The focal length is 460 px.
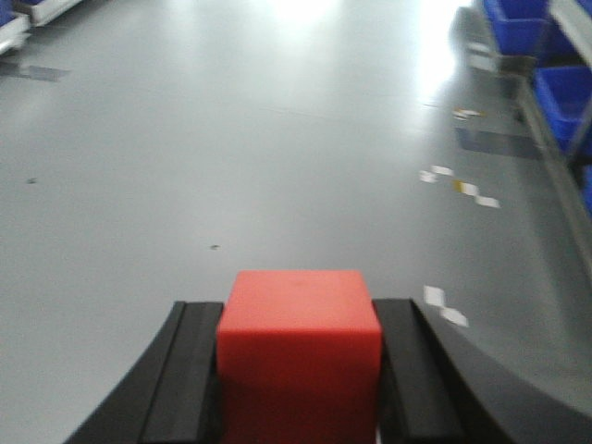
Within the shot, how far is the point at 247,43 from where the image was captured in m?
2.757

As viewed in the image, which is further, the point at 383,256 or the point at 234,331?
the point at 383,256

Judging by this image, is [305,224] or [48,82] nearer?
[305,224]

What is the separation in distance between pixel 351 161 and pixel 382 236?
438 mm

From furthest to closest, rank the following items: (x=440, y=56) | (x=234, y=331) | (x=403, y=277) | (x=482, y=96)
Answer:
(x=440, y=56) → (x=482, y=96) → (x=403, y=277) → (x=234, y=331)

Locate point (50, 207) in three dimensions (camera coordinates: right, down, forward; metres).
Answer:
(-0.842, 0.006, 1.578)

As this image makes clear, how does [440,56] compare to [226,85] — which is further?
[440,56]

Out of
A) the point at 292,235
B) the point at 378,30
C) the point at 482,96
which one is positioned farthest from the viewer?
the point at 378,30

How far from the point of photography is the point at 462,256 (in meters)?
1.520

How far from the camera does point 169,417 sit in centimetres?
8.4

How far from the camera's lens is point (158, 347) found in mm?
104

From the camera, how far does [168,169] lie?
69.84 inches

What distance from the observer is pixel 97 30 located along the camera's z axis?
275.6cm

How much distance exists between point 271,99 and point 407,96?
27.72 inches

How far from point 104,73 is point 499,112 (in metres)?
1.978

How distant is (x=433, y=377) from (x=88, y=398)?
1215 mm

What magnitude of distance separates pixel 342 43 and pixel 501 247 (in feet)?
5.786

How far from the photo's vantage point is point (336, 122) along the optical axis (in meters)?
2.123

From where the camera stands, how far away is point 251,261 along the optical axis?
1459 millimetres

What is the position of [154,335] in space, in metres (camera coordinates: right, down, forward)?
(-0.383, 0.348, 1.236)

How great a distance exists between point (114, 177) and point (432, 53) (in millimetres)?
2023

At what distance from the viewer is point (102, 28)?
2798 mm

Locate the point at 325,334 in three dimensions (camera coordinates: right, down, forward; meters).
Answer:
(0.006, 0.028, 0.100)
